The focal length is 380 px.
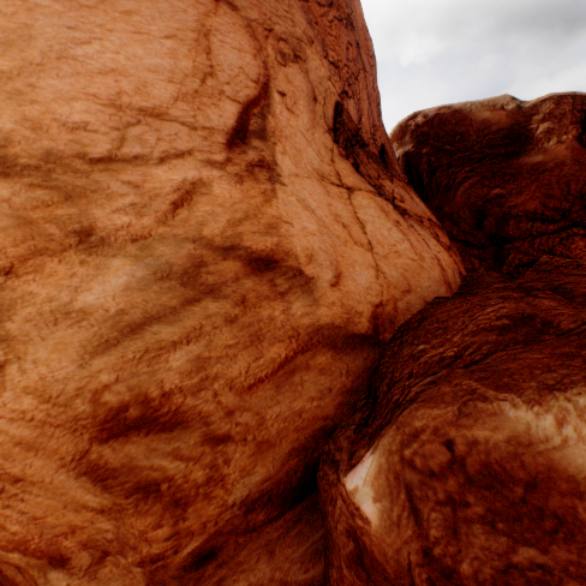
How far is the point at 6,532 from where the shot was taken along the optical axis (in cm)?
571

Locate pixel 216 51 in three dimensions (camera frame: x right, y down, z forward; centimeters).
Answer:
(-141, -450, 675)

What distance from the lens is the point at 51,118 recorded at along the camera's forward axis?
516cm

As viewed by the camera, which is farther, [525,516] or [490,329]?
[490,329]

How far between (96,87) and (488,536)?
7660 mm

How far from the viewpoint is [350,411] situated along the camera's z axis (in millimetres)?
6619

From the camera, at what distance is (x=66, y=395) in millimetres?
5065

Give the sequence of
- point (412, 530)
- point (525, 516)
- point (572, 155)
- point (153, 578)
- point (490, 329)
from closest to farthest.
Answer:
point (525, 516) < point (412, 530) < point (490, 329) < point (153, 578) < point (572, 155)

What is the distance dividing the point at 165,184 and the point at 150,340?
7.75 ft

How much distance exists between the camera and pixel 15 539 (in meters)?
5.78

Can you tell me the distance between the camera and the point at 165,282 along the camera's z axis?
5767 millimetres

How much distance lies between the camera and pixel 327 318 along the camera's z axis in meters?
6.41

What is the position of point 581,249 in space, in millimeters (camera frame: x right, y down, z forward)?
(11932, -1877, 15986)

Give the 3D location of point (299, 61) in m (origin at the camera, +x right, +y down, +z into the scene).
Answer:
(0.15, -5.17, 8.18)

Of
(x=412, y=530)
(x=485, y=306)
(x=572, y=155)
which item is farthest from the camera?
(x=572, y=155)

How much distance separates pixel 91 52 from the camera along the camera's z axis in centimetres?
560

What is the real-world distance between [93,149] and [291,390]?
467 centimetres

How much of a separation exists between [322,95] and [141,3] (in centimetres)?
413

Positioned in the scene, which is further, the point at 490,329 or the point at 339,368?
the point at 339,368

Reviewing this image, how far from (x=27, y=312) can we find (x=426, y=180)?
61.6 ft

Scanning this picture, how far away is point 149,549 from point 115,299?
3761mm

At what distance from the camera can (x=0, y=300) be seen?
5.15m
